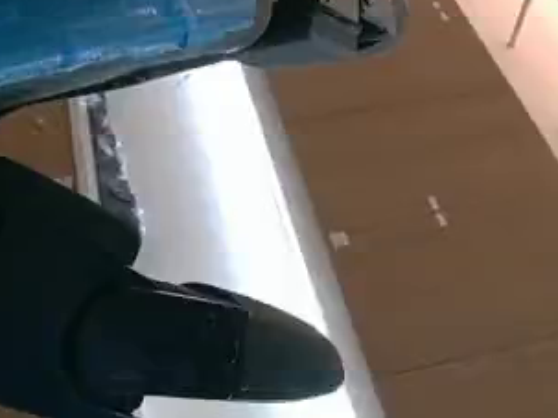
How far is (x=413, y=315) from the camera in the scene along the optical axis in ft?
6.14

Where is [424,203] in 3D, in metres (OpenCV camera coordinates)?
(0.419, -0.016, 2.087)

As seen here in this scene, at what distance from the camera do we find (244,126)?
260.8 cm

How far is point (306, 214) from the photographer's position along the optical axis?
2112mm

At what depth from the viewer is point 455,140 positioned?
2224mm

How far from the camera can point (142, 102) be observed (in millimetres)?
2710

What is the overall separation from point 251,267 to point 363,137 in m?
0.54

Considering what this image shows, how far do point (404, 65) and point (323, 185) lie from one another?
1.914ft

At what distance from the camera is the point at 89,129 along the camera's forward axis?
2501 millimetres

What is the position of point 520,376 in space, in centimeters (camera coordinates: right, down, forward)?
(58.6, 40.7, 175.9)

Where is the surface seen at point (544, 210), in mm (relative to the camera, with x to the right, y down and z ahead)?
(755, 5, 2059)

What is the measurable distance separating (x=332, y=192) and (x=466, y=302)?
1.645 feet

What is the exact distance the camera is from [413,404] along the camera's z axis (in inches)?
68.30

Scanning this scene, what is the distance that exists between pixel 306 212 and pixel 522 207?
2.024 feet

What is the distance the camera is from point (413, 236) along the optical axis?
2018 mm

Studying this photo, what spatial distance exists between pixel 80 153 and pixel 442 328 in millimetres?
1259

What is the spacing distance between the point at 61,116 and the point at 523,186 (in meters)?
1.49

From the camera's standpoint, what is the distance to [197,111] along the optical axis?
105.15 inches
